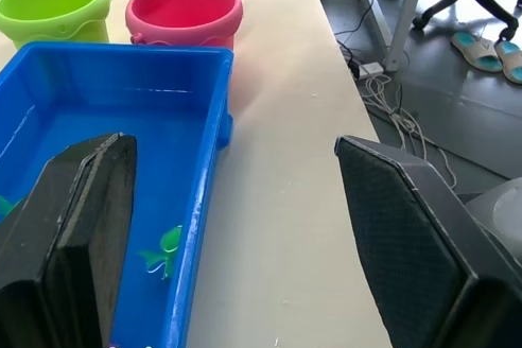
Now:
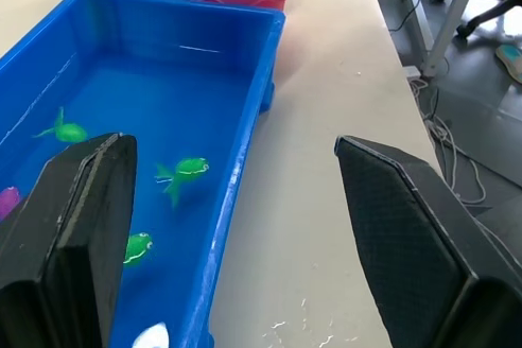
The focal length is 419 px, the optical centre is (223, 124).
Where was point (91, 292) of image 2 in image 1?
on the gripper
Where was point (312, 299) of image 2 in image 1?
[285, 337]
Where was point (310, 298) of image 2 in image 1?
[283, 336]
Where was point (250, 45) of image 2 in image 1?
[204, 82]
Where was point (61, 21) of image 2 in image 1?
[10, 83]
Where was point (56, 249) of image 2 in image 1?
on the gripper
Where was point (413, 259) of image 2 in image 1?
on the gripper
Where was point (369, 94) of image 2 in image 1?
[326, 115]
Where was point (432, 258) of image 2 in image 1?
on the gripper
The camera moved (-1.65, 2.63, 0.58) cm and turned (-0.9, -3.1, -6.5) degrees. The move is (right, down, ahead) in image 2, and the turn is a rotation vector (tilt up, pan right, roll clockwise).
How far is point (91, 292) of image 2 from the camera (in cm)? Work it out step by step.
Same point in image 1: it moves with the camera, so can't triangulate
Depth by eye ≈ 6.2 cm
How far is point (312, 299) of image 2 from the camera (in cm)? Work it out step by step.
Same point in image 1: (285, 337)
Lens distortion: small
Corrected for the turn = (285, 337) rotated by (0.9, 3.1, 6.5) degrees = (283, 337)
Disparity in y = 337 - 299 = 38 px
Pixels from centre = 337 - 124 = 213 px
Depth = (focal length * move down - pixels from centre * move ahead) / disparity = (419 * 2.63 - 213 * 0.58) / 38 = (1101.97 - 123.54) / 38 = 978.43 / 38 = 25.7 cm
